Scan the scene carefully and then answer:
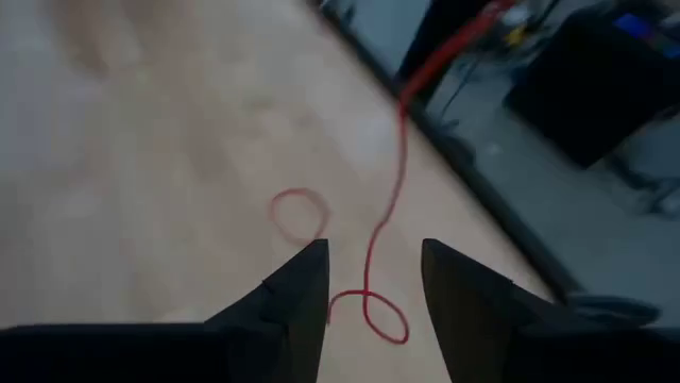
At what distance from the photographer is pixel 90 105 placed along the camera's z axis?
374 mm

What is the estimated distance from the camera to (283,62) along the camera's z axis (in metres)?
0.505

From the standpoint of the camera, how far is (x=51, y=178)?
31.7 centimetres

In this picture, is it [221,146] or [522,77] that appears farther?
[522,77]

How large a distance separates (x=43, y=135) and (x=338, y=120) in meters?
0.320

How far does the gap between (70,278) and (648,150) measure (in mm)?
2985

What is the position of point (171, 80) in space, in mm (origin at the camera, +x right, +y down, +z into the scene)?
(-213, -140, 426)

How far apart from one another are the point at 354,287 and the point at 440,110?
1755 millimetres

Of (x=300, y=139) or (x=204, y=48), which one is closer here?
(x=300, y=139)

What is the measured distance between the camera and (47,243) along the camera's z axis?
28.6 cm

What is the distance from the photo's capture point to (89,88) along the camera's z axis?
38.7 centimetres

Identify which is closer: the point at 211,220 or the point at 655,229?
the point at 211,220

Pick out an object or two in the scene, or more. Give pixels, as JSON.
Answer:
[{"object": "thin red-orange cord", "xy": [401, 169]}]

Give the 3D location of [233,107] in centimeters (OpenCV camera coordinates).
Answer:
(-13.6, -10.6, 42.6)

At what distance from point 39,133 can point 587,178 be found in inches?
90.08

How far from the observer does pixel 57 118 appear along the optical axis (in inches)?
13.96

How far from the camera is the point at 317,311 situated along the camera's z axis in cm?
8.1

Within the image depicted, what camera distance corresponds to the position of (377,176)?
42.5 cm
